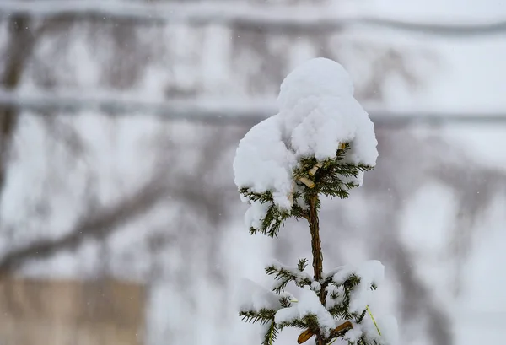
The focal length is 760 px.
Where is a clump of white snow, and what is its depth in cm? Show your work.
Position in the image: (304, 132)
Edge pixels: (245, 200), (352, 83)
Span in the image = sqrt((352 - 245)**2 + (200 - 83)**2) = 159 px
Actual span ~ 19.6 cm
Depth = focal length * actual span / span in the image = 760 * 19.6 / 159 = 93.7 cm
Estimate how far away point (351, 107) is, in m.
0.95
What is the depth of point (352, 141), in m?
0.96
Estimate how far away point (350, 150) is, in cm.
96.4
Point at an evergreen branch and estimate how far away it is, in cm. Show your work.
Position in the image: (272, 212)
Edge pixels: (239, 191), (306, 217)
Span in the image = sqrt((306 - 239)**2 + (217 - 191)**2) = 72 px
Actual span ~ 8.9 cm
Depth = focal length * actual span / span in the image = 760 * 8.9 / 72 = 93.9 cm
